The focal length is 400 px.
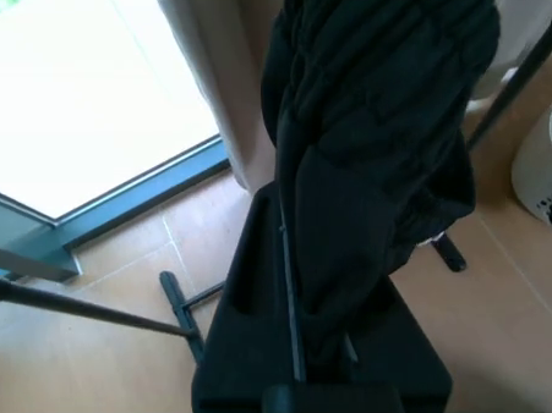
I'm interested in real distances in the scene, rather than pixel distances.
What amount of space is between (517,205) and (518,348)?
1.377 ft

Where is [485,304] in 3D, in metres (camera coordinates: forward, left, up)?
(1.114, -0.586, -0.276)

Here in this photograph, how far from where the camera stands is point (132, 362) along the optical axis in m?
1.130

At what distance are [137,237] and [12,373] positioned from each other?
537 millimetres

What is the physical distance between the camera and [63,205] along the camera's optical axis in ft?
4.053

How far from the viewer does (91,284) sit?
1.219 metres

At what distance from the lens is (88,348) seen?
3.785 feet

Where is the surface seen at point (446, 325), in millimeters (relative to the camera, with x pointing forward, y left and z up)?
(1104, -473, -332)

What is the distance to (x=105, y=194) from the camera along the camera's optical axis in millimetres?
1269

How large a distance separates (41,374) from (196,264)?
1.826 feet

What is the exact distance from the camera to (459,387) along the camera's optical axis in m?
1.034

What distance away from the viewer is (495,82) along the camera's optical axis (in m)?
1.069

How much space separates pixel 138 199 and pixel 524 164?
1164 millimetres

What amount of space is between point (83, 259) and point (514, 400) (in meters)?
1.292

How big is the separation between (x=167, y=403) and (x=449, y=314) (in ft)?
2.713

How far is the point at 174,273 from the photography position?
121.1 cm

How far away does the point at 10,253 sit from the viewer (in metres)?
0.964

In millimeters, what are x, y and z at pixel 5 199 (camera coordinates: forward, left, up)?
(1050, 732, 18)
